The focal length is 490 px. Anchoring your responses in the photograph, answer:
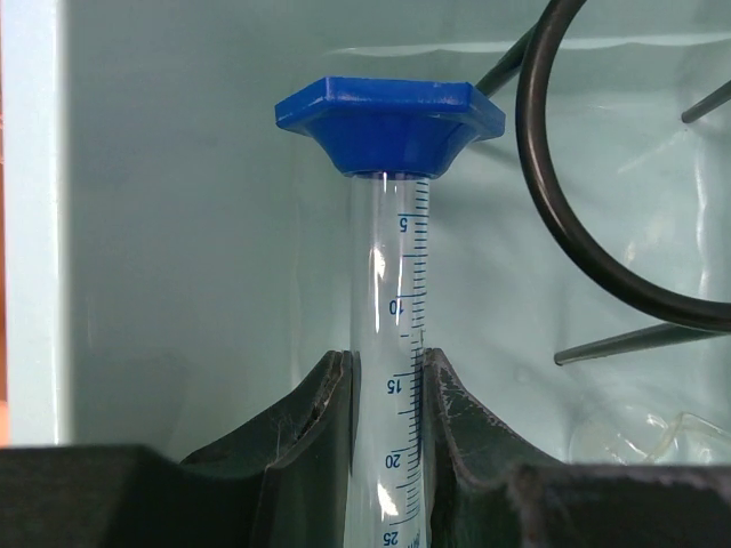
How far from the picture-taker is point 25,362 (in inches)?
3.33

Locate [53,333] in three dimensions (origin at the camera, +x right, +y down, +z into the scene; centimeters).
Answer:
(-5.0, 1.0, 8.5)

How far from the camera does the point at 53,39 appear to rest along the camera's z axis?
0.277 feet

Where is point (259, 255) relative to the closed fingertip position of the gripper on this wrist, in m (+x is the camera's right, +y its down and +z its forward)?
(-0.040, -0.032, 0.011)

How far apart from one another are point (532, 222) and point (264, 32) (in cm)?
13.0

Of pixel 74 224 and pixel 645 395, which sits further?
pixel 645 395

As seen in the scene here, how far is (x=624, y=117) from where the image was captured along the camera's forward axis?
0.203m

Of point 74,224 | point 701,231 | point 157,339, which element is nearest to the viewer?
point 74,224

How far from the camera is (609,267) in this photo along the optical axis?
0.085 metres

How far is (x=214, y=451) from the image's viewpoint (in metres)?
0.076

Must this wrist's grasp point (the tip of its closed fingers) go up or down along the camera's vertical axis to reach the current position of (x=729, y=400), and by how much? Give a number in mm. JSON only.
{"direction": "down", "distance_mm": 23}

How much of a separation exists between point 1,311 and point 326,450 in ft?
0.643

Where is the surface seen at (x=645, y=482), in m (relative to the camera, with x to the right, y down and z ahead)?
(0.018, 0.014, 0.030)

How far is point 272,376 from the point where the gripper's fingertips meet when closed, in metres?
0.045

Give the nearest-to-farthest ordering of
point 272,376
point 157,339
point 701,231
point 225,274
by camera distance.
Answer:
1. point 157,339
2. point 225,274
3. point 272,376
4. point 701,231

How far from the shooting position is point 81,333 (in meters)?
0.089

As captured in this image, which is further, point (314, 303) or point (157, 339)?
point (314, 303)

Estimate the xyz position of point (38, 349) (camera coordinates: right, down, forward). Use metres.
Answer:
(-0.053, 0.012, 0.084)

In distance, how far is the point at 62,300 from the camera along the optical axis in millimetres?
85

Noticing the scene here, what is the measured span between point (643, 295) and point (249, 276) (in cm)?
10.8

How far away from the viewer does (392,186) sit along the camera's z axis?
114 mm

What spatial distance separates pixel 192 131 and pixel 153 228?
0.027m

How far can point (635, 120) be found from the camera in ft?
0.663

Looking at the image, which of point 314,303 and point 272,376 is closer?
point 272,376

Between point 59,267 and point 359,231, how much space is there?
0.060 m

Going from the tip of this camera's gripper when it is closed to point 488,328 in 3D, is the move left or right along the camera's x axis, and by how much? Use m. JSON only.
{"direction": "right", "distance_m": 0.047}

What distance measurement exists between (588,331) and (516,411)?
0.047m
